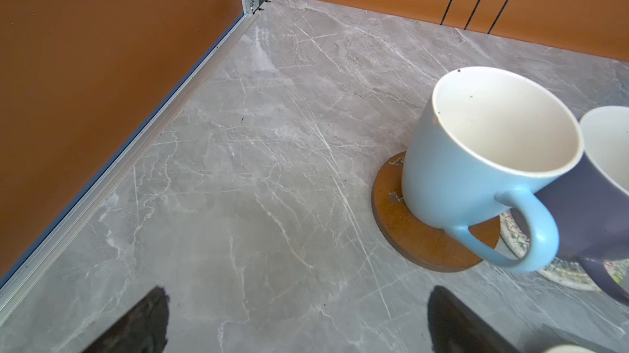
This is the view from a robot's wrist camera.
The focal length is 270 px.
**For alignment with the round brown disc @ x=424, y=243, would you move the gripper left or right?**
That's right.

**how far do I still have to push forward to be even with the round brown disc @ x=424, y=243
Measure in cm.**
10.4 cm ahead.

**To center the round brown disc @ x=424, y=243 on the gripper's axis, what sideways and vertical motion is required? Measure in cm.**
Move 10.6 cm right and 7.8 cm down.

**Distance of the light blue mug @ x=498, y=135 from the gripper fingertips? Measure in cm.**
My estimate: 19.2 cm.

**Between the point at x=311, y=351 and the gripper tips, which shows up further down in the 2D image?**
The point at x=311, y=351 is further down in the 2D image.

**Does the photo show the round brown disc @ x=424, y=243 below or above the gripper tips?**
In the photo, the round brown disc @ x=424, y=243 is above the gripper tips.

